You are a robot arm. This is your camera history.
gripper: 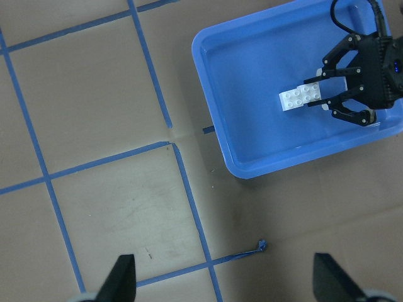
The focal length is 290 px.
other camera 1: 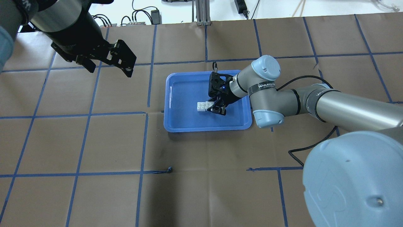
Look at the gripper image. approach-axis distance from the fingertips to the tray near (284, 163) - 34.8 centimetres
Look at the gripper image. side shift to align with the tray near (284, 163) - right by 12.8 centimetres
